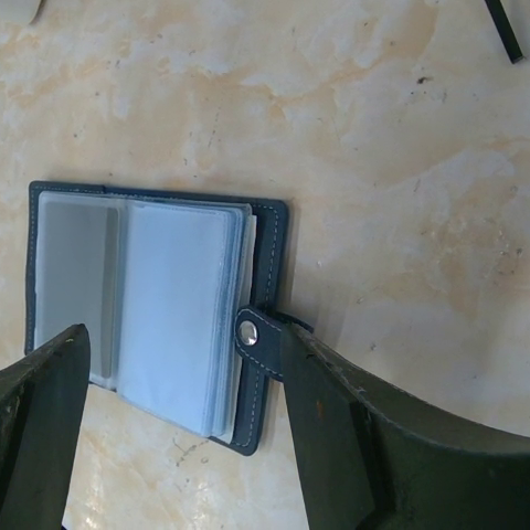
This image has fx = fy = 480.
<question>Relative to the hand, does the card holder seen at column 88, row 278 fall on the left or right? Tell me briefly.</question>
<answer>Left, as far as I can tell.</answer>
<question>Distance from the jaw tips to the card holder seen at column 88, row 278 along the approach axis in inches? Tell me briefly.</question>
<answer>Roughly 2.8 in ahead of the tips.</answer>
